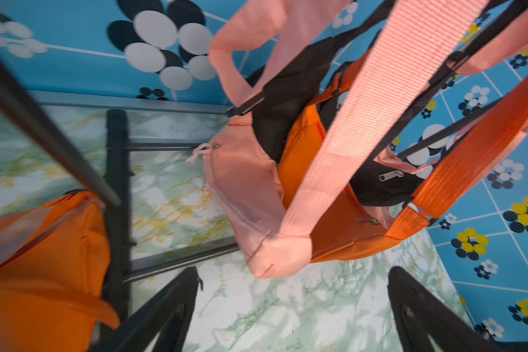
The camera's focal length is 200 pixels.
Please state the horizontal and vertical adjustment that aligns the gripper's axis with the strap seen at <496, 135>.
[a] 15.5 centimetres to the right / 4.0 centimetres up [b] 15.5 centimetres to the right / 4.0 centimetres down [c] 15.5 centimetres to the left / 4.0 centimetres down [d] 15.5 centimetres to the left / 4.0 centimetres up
a
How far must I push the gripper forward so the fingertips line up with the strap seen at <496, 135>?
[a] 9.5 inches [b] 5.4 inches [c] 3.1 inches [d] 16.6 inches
c
